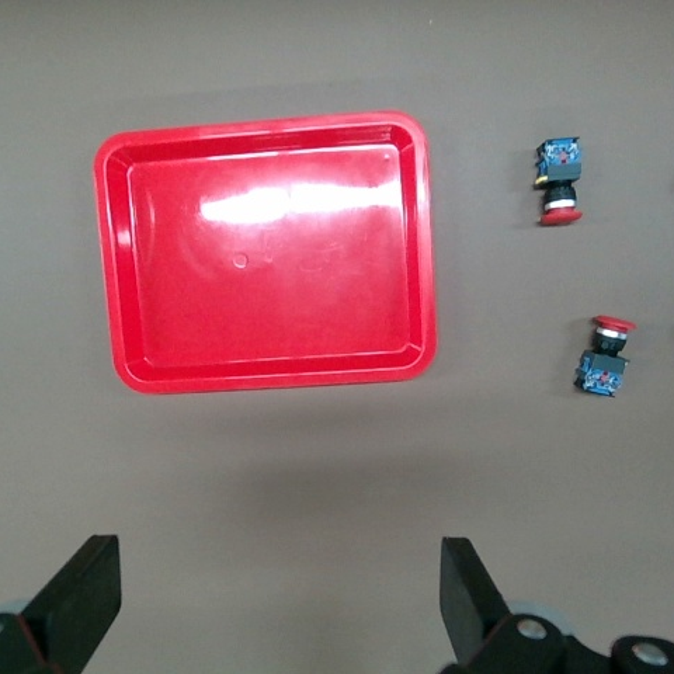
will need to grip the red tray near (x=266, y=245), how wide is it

About 32.8 centimeters, judging by the image.

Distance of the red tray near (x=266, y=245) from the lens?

It's roughly 56.5 centimeters from the lens.

